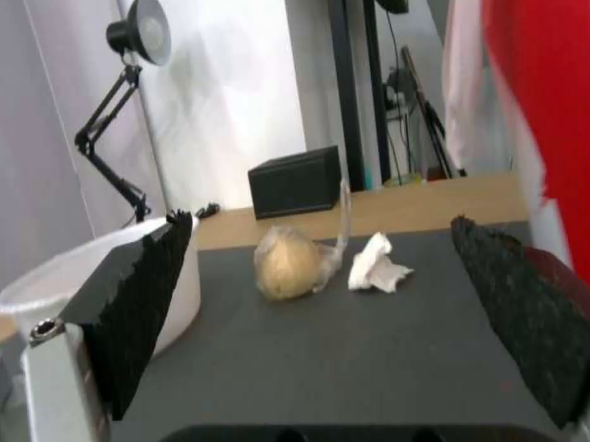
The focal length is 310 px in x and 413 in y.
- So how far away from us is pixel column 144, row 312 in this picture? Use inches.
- 3.5 in
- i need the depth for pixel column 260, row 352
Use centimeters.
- 30.7 cm
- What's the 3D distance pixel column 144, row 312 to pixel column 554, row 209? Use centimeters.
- 21.6 cm
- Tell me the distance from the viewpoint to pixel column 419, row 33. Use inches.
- 95.0 in
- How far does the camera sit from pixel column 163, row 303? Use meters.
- 0.099 m
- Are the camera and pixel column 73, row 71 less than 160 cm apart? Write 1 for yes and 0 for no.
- 1
